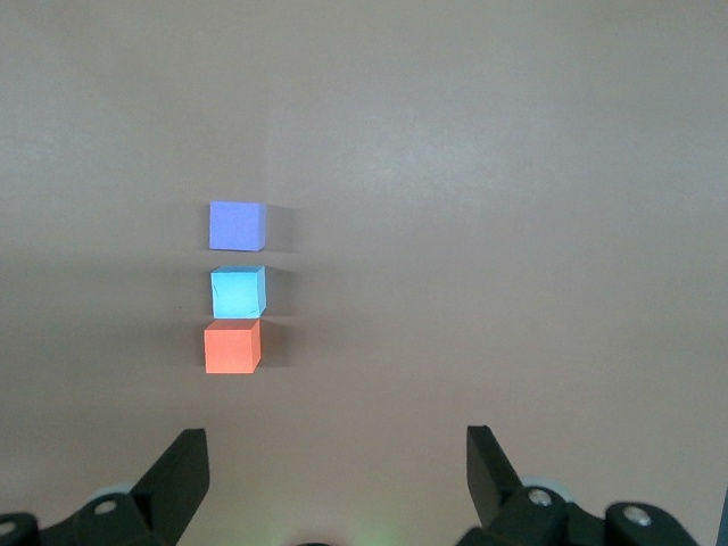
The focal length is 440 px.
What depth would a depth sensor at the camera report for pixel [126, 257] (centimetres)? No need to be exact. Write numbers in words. Sixty-one centimetres.
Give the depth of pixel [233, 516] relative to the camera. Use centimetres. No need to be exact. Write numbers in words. Sixty-nine centimetres.
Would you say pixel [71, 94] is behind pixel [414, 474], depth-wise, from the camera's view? Nope.
